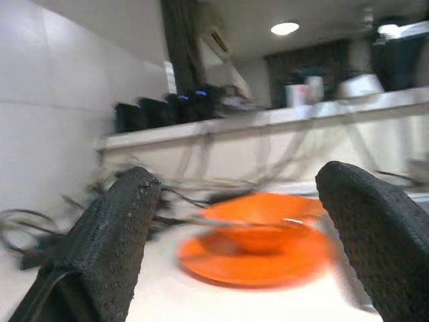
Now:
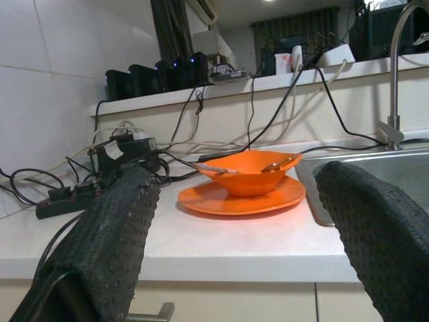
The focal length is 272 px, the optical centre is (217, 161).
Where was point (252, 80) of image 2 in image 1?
[266, 113]
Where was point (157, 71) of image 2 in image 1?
[166, 104]
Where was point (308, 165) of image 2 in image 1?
hidden
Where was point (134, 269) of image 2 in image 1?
on the gripper
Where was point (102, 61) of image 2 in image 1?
[111, 94]
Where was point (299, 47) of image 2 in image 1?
[318, 78]
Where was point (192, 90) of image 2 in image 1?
[202, 123]
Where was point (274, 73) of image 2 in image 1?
[291, 105]
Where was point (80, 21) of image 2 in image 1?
[91, 56]
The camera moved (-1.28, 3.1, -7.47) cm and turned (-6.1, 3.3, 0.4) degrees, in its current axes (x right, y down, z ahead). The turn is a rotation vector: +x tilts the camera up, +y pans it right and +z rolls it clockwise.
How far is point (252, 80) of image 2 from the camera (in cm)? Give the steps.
Same point in image 1: (266, 113)
Lens distortion: small
With the camera's turn undone = (266, 113) rotated by (6.1, -3.3, -0.4) degrees = (251, 83)
Shift in y = 83 - 80 = 3 px, too small to triangulate
Depth by eye ~ 77.7 cm
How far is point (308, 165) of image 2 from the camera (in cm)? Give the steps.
Same point in image 1: hidden, so can't triangulate
Depth by eye ~ 67.8 cm
